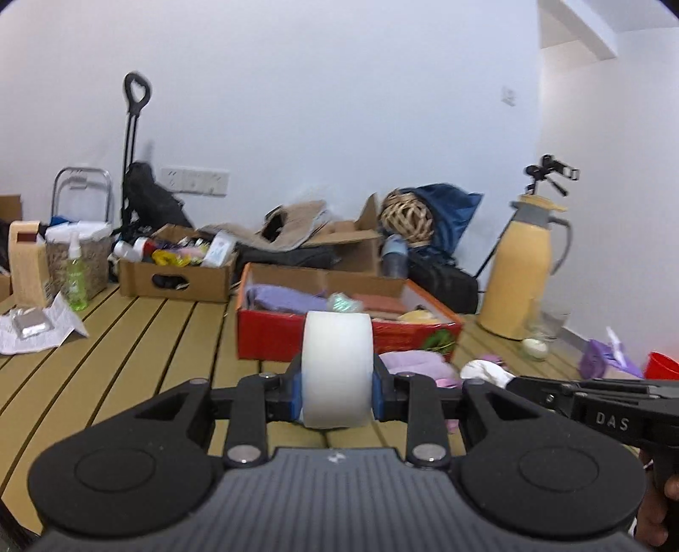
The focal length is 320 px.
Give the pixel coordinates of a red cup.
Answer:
(662, 365)

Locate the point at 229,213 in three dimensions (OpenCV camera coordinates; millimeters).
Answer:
(-388, -250, 1066)

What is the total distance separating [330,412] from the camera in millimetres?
124

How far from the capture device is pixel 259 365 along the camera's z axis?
38.8cm

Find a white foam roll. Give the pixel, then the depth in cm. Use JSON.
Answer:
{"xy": [338, 367], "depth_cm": 12.6}

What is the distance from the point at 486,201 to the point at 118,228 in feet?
4.607

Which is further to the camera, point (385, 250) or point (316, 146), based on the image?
point (316, 146)

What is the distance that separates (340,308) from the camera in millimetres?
491

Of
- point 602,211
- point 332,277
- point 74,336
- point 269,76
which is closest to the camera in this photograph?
point 74,336

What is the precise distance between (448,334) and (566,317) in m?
0.268

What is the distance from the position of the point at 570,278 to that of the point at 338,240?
2065 millimetres

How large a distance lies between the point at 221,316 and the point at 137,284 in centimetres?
17.9

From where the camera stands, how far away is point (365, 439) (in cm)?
28.9

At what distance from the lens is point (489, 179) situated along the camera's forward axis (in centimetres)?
126.1

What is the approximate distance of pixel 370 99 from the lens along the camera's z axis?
104.7cm

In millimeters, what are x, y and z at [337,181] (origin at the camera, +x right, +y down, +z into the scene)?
(-4, -373, 1120)

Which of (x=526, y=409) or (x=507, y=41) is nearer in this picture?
(x=526, y=409)

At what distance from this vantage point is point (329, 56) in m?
0.956

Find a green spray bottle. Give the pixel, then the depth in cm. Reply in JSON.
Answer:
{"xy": [77, 283], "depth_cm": 38.8}

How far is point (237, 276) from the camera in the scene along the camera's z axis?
0.662m
